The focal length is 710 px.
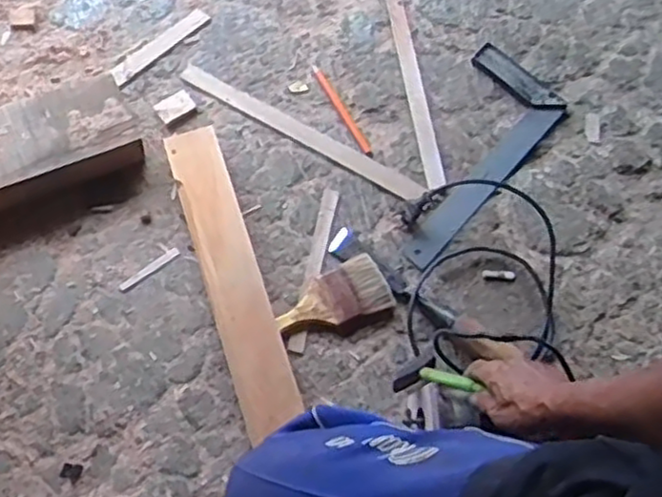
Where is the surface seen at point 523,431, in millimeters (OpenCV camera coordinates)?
(190, 181, 724)

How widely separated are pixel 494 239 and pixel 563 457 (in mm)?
440

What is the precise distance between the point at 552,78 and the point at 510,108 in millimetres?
93

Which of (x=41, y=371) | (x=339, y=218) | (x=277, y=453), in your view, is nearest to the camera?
(x=277, y=453)

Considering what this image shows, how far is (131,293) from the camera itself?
91.6cm

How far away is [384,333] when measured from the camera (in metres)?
0.929

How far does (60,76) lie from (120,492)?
58.7 centimetres

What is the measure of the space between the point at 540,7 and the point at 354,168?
419mm

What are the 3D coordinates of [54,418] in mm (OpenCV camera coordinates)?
(-337, 207, 857)

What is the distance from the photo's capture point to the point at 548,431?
2.311ft

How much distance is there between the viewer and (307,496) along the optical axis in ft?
2.186

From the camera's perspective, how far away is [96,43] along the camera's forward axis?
1.031 meters

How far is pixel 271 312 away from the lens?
0.876m

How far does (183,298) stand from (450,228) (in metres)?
0.377

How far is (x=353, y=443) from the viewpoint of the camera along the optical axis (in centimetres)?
69.7

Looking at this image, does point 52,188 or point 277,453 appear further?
point 52,188

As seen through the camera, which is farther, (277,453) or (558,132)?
(558,132)

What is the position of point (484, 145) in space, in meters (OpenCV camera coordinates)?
(0.222, -0.150, 1.038)

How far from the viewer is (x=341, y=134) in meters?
1.017

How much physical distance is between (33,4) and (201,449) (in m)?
0.704

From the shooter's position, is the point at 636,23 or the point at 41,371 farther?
the point at 636,23

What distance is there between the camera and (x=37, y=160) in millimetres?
902

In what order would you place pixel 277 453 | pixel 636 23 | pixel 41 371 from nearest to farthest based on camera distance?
1. pixel 277 453
2. pixel 41 371
3. pixel 636 23
